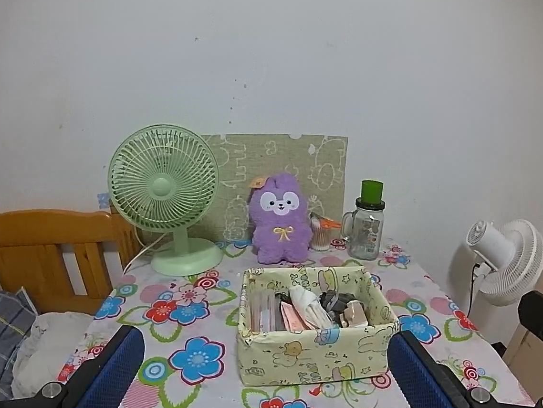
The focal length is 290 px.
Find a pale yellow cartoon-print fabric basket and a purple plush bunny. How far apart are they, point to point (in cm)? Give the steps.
Pale yellow cartoon-print fabric basket: pixel (278, 357), depth ≈ 32.5 cm
Purple plush bunny: pixel (278, 204), depth ≈ 67.5 cm
Offset across the image ≈ 22.3 cm
Depth offset = 67.5 - 32.5 = 35.0 cm
Distance = √(offset across the image² + depth offset²) = √(22.3² + 35.0²) = 41.5 cm
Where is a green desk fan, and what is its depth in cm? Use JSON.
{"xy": [164, 169], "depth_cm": 49.6}
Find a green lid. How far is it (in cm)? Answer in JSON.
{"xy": [370, 187], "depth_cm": 63.0}
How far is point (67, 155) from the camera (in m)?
0.664
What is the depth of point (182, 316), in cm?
49.5
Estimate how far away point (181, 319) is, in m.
0.489
